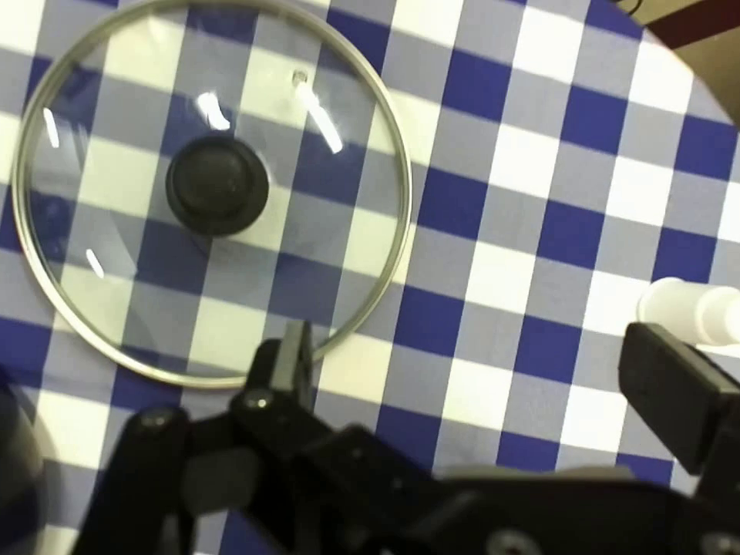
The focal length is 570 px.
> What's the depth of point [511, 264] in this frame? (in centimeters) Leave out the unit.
40.0
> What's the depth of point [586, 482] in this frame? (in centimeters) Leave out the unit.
9.6
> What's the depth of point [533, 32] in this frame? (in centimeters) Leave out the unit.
39.8
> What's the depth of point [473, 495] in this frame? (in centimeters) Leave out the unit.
8.1
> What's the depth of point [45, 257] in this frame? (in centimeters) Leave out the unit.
36.3
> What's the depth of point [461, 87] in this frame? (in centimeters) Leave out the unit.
39.3
